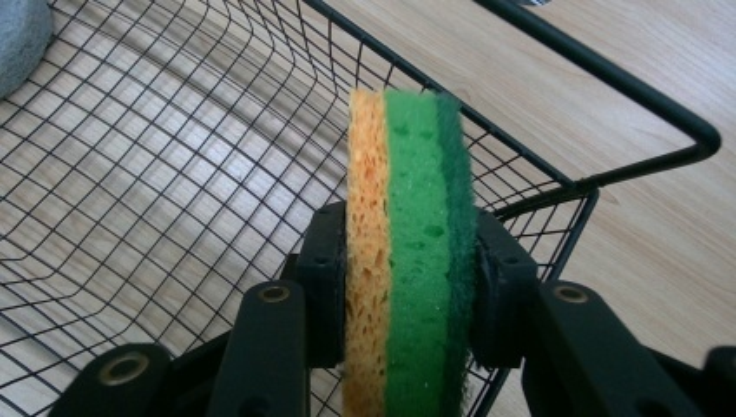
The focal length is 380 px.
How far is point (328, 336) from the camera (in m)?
0.076
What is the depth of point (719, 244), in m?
0.205
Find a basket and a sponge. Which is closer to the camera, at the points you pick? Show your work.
Basket: at (174, 117), depth ~ 18.3 cm
Sponge: at (412, 216), depth ~ 7.7 cm
Comparison: 7.7 < 18.3
Answer: sponge
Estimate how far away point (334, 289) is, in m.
0.074
